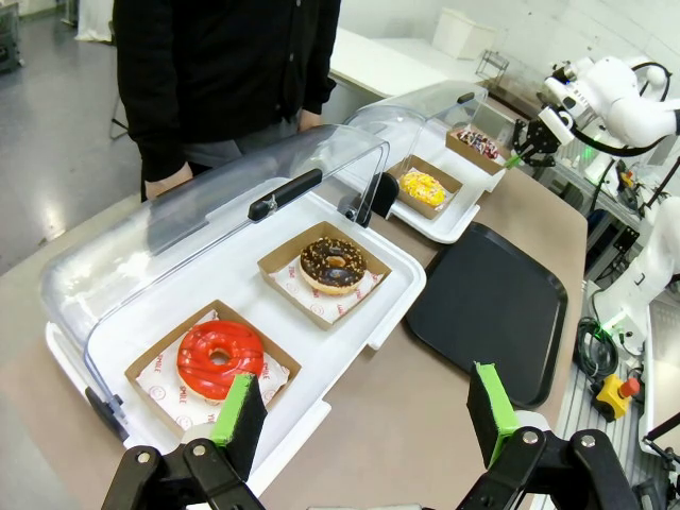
depth check: the black tray at (x=491, y=306) vs the donut at (x=477, y=143), which is farther
Answer: the donut
Is the spot at (x=48, y=398) farther from the camera than the spot at (x=597, y=405), or is it the other way around?
Answer: the spot at (x=597, y=405)
How far away does the spot at (x=325, y=273) sit from the point where this was shot?
Answer: 51.1 centimetres
From the camera's point of view, which is nearer: the spot at (x=406, y=19) or the spot at (x=346, y=180)?
Answer: the spot at (x=346, y=180)
Give me the depth of the spot at (x=315, y=377).
Answer: 43.3 centimetres
